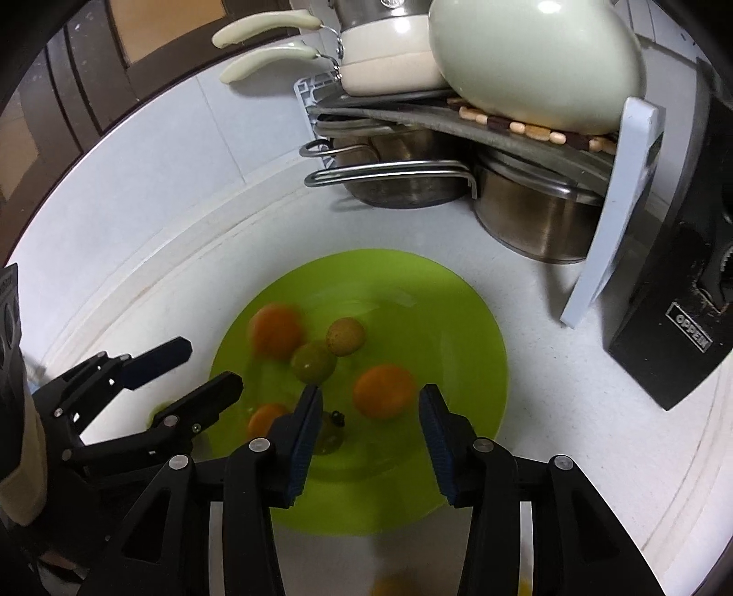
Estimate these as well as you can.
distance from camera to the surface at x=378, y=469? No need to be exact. 15 centimeters
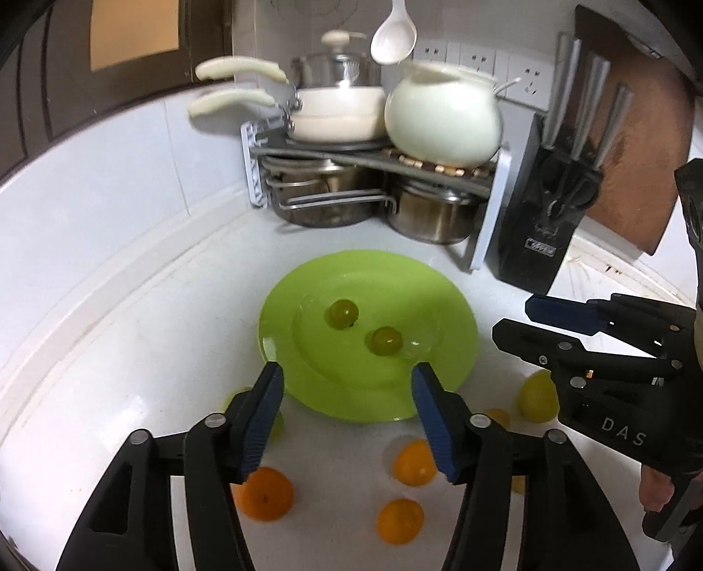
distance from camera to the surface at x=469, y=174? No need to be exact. 30 centimeters
